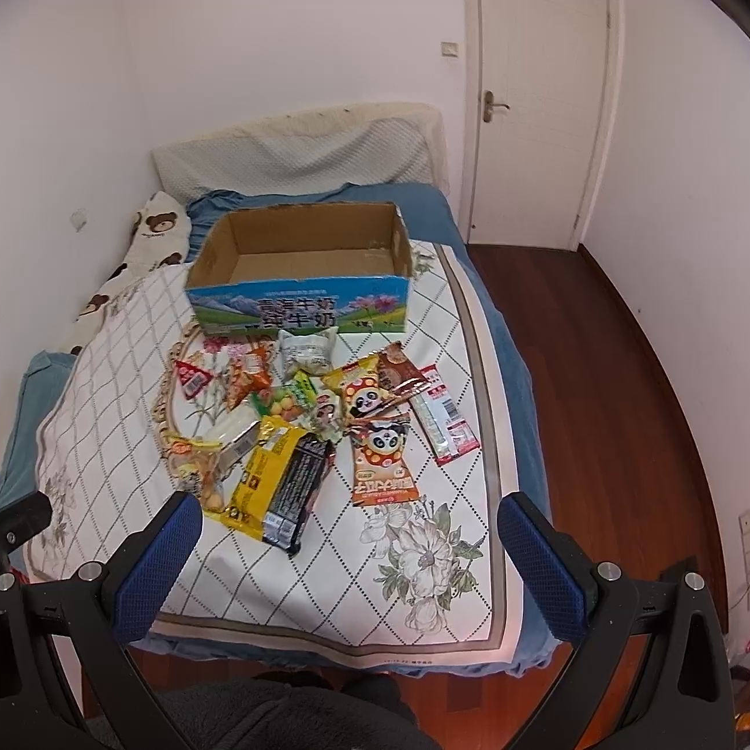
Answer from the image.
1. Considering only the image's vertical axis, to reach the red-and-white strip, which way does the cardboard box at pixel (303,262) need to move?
down
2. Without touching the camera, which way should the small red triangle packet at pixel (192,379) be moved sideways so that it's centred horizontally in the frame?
right
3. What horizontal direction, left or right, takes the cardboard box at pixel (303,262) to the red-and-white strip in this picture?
right
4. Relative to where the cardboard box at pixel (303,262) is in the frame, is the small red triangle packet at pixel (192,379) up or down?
down
